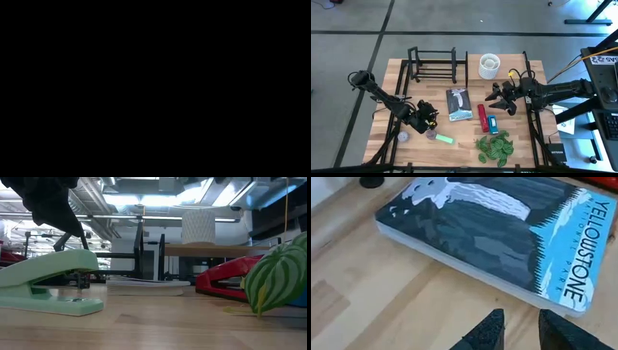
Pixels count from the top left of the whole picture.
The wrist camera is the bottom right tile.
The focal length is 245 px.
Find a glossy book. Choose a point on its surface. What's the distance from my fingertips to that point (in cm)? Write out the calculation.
Where the fingertips would meet: pixel (514, 320), depth ~ 11.0 cm
Glossy book: pixel (497, 227), depth ~ 24.2 cm
Ahead = object depth - fingertip depth = 24.2 - 11.0 = 13.2 cm
Right of the fingertips ~ -0.4 cm
Down from the fingertips ~ -6.9 cm
Straight-line distance = sqrt(ahead**2 + right**2 + down**2) = sqrt(13.2**2 + (-0.4)**2 + (-6.9)**2) = 14.9 cm
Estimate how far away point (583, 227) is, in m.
0.25
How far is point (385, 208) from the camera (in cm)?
23.7
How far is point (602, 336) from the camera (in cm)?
22.2
